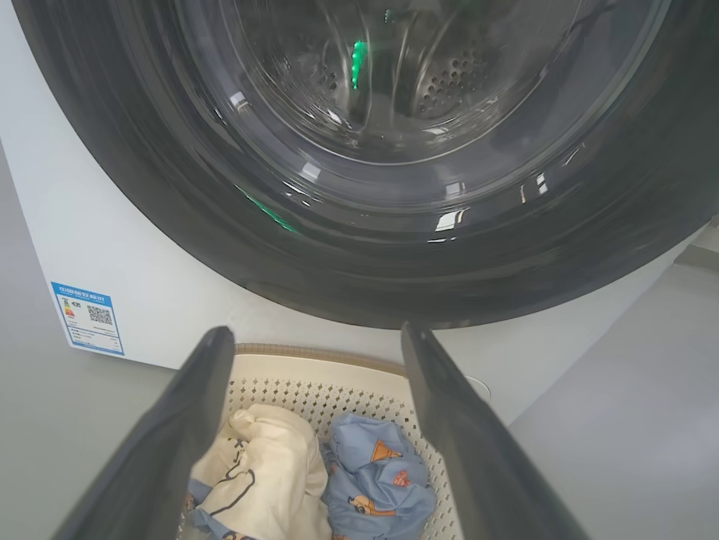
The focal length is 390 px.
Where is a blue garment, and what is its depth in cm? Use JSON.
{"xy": [380, 497], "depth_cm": 39.1}
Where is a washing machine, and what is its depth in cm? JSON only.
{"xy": [324, 162], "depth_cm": 33.5}
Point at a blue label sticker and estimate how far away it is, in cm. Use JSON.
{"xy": [86, 307], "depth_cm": 44.4}
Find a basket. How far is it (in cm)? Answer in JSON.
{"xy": [324, 385], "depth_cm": 45.7}
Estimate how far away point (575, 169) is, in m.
0.28
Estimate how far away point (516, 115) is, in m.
0.30
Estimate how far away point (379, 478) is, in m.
0.39
